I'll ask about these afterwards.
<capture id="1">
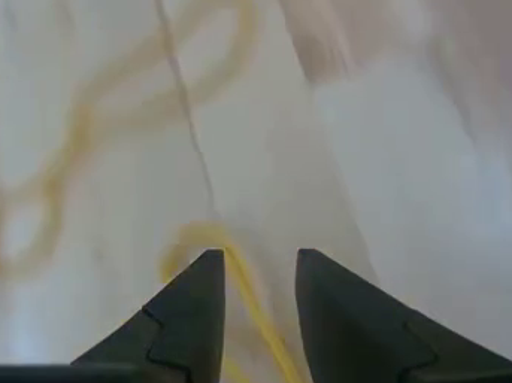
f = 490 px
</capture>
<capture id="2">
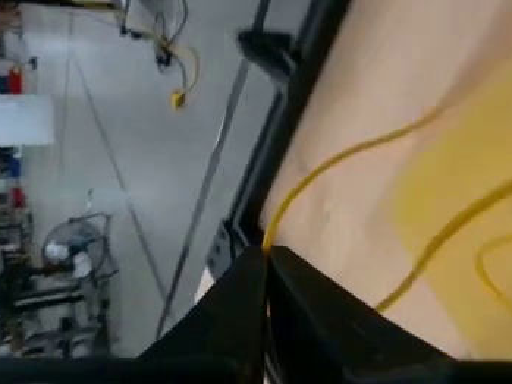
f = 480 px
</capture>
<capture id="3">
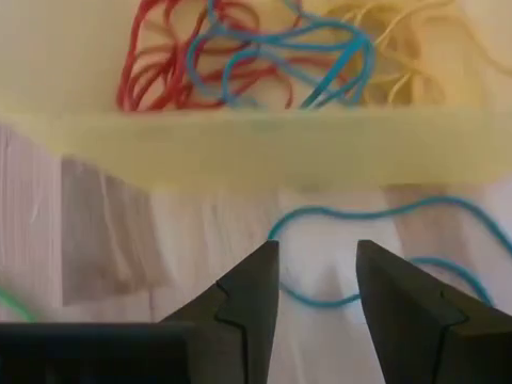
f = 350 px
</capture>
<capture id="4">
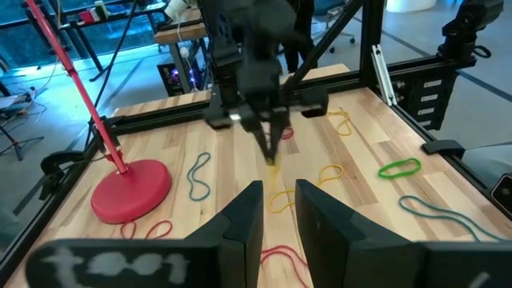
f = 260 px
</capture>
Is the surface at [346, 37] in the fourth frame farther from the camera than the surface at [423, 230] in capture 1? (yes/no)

Yes.

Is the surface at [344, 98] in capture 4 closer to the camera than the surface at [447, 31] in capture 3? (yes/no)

No.

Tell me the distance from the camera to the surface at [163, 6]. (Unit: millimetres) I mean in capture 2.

~2764 mm.

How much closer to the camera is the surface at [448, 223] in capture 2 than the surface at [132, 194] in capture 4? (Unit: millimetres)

205 mm.

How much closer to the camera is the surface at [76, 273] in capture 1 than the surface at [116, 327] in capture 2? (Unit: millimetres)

3949 mm.

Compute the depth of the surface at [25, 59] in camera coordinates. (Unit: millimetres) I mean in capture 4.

~4242 mm.

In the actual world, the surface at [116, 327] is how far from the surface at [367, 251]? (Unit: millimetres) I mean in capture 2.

~4202 mm.

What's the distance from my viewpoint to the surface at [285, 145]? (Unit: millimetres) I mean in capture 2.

~374 mm.

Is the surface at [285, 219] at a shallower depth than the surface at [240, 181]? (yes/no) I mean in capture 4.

Yes.

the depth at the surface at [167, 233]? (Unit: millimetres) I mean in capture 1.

~176 mm.

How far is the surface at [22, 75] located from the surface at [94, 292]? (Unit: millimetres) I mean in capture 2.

~2596 mm.

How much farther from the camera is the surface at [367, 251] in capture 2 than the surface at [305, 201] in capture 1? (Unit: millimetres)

147 mm.

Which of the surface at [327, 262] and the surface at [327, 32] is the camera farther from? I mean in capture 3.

The surface at [327, 32].

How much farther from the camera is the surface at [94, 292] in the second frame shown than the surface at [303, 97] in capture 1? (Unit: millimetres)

4118 mm.

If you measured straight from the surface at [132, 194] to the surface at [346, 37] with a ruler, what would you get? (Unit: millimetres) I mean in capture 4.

~3861 mm.

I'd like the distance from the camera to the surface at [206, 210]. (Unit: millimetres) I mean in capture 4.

~440 mm.

